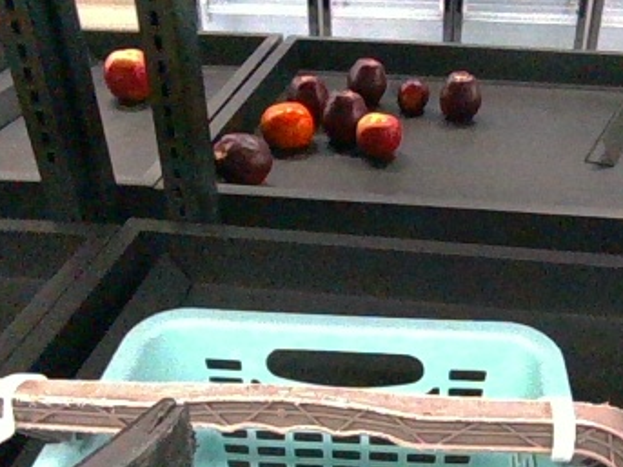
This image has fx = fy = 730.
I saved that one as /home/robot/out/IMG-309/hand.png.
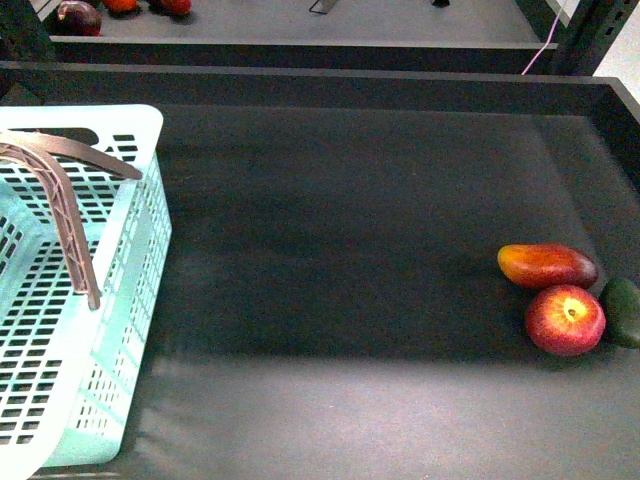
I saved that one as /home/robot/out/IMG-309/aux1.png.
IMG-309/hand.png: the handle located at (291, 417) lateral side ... Left
